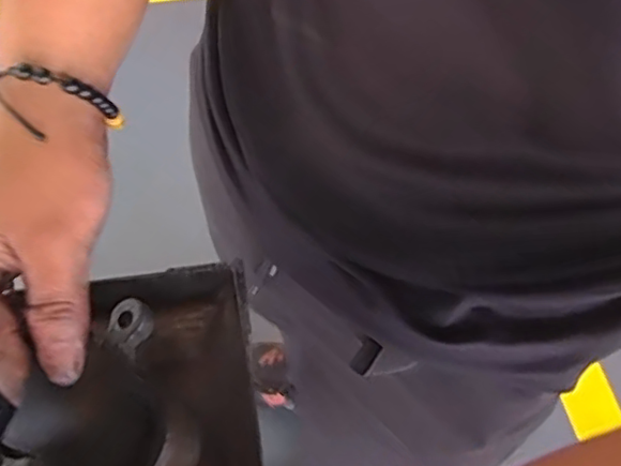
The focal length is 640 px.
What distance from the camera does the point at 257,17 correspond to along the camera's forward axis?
0.949 feet

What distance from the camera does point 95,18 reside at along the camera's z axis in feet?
0.90

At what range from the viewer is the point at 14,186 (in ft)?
0.83

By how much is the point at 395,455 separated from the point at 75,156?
0.37 metres

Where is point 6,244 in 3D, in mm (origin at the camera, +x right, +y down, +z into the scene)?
(-123, 5, 257)

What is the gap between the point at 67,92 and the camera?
0.27 metres

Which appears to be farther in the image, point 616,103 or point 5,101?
point 5,101

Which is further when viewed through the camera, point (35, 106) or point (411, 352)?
point (411, 352)

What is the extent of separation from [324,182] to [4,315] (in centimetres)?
14.7

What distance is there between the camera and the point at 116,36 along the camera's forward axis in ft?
0.94

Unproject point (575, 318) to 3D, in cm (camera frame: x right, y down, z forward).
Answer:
(16.1, 5.1, 40.5)

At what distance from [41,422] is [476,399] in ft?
0.88

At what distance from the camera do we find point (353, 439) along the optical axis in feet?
1.83

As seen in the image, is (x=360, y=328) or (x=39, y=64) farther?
(x=360, y=328)

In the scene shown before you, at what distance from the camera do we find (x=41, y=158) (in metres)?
0.26

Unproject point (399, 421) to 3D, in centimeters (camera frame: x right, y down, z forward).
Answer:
(6.6, 13.9, 49.8)

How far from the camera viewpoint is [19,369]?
0.26 m

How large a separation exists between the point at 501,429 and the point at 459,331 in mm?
90

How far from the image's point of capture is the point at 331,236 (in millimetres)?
347

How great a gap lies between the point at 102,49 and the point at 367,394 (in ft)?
1.13

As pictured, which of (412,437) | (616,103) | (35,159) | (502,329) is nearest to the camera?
(616,103)

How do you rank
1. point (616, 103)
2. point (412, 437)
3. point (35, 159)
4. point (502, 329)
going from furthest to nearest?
point (412, 437), point (502, 329), point (35, 159), point (616, 103)

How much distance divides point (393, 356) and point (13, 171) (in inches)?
10.51
